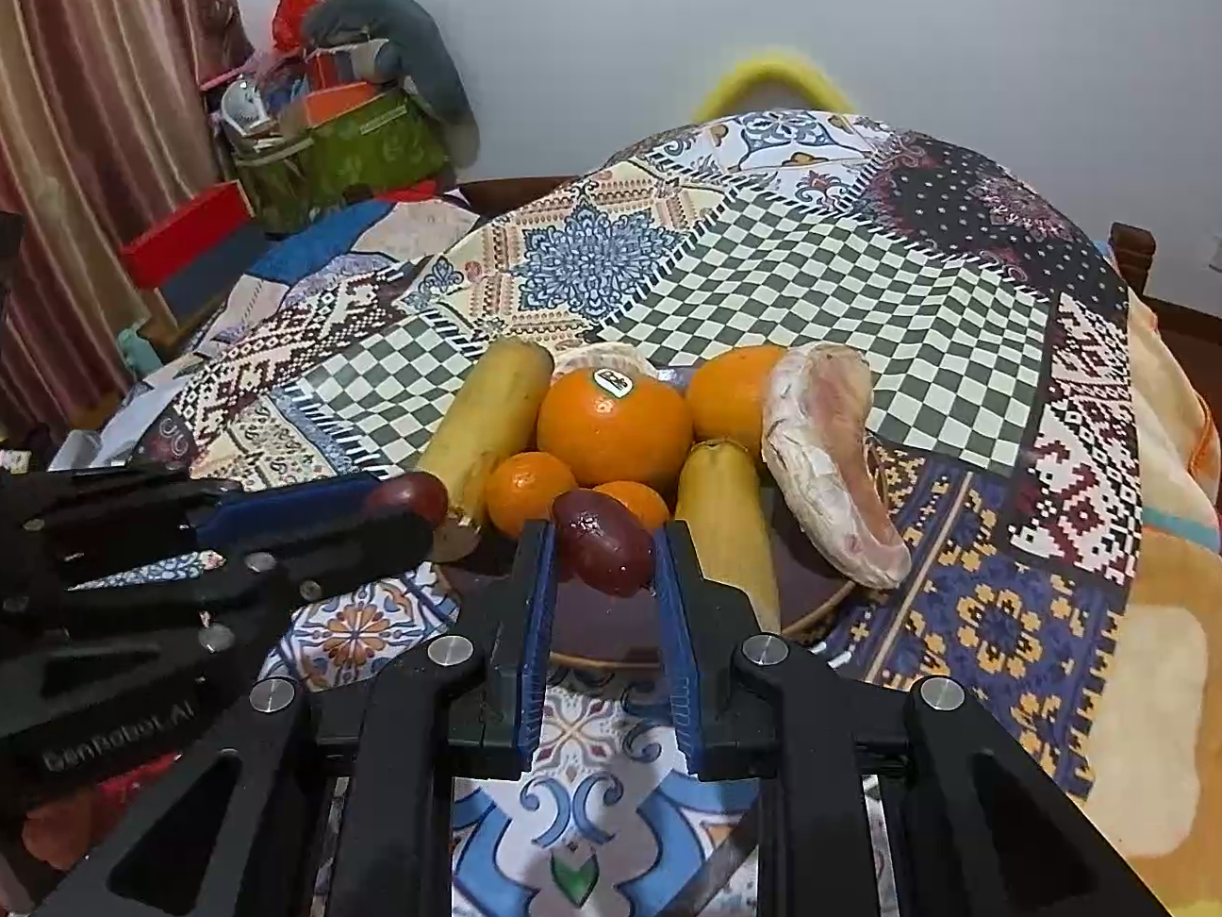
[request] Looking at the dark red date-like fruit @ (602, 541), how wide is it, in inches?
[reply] Close to 0.7 inches.
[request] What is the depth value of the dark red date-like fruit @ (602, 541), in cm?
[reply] Looks like 11.4 centimeters.
